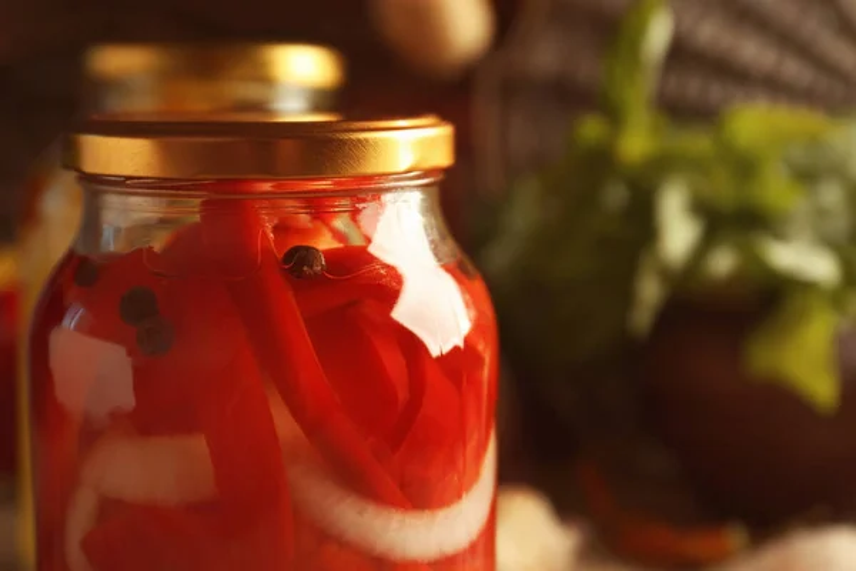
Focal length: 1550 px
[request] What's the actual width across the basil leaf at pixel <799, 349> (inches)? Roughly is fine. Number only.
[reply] 1
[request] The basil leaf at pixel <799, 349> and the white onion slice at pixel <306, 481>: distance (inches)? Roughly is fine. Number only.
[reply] 9
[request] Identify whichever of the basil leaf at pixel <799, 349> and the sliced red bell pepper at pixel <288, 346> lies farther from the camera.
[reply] basil leaf
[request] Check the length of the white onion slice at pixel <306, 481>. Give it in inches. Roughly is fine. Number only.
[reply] 3
